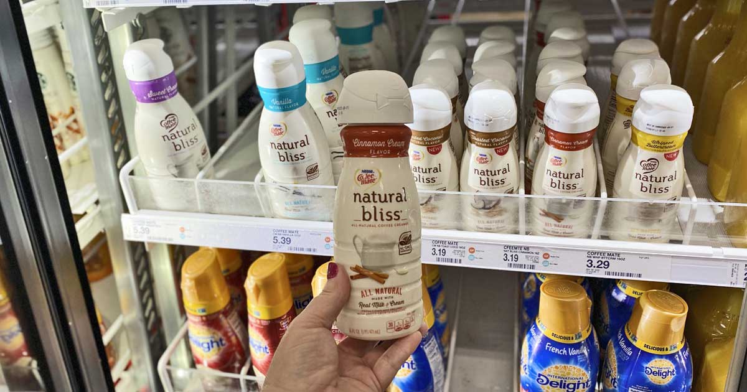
[request] What's the grasp width for the white plastic bottle located at 290,134 in cm?
[reply] 6.3 centimetres
[request] What's the grasp width for the creamer bottle located at 377,210 in cm?
[reply] 6.8 centimetres
[request] What's the grasp width for the white bottle cap located at 374,99 in cm?
[reply] 5.8 centimetres
[request] Length of the white plastic bottle located at 290,134 in cm?
[reply] 17.2 centimetres
[request] Estimate the actual length of the creamer bottle located at 377,210. Give it in cm.
[reply] 21.9 centimetres
[request] Could you check which is nearer to the camera, the white bottle cap located at 374,99 or the white plastic bottle located at 290,134?
[reply] The white bottle cap
[request] Let me know the depth of the creamer bottle located at 377,210. Give it in cm.
[reply] 80.7 centimetres
